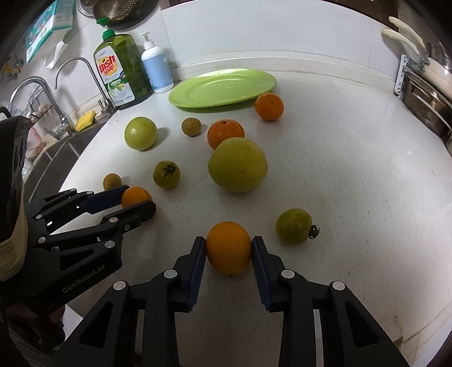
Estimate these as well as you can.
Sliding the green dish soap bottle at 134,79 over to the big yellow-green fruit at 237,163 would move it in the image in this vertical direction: down.
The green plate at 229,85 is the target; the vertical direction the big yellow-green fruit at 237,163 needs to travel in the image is up.
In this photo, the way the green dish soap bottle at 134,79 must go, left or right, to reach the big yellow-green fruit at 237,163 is right.
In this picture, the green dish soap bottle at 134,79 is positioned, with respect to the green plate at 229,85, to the left.
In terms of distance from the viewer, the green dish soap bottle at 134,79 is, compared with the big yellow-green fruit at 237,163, farther.
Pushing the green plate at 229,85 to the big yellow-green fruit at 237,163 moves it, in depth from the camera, closer
